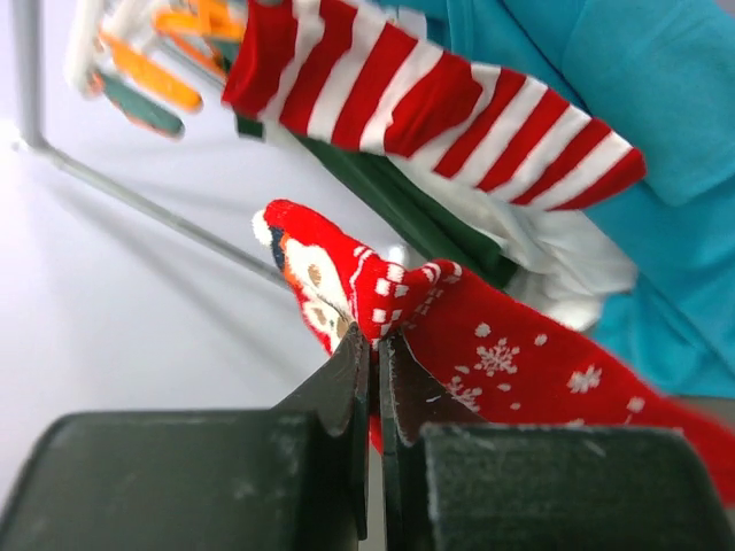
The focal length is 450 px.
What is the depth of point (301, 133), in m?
0.242
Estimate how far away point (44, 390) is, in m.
0.556
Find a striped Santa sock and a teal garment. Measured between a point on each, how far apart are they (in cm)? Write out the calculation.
Striped Santa sock: pixel (323, 68), depth ≈ 22.6 cm
Teal garment: pixel (649, 66), depth ≈ 23.3 cm
Gap across the image ≈ 17.0 cm
Depth gap = 23.3 - 22.6 = 0.7 cm
Straight-line distance = sqrt(gap across the image^2 + depth gap^2) = sqrt(17.0^2 + 0.7^2) = 17.0 cm
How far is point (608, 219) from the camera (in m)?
0.320
